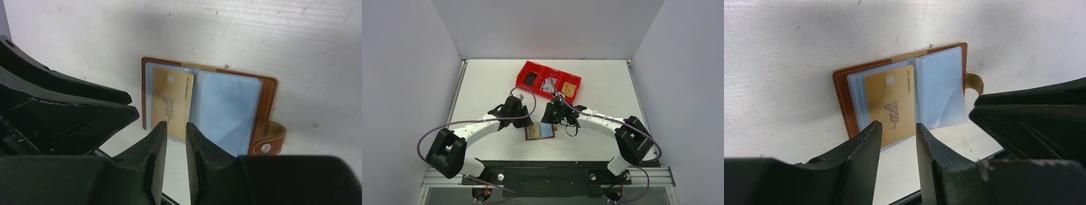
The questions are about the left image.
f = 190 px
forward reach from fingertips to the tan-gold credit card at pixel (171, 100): 65 millimetres
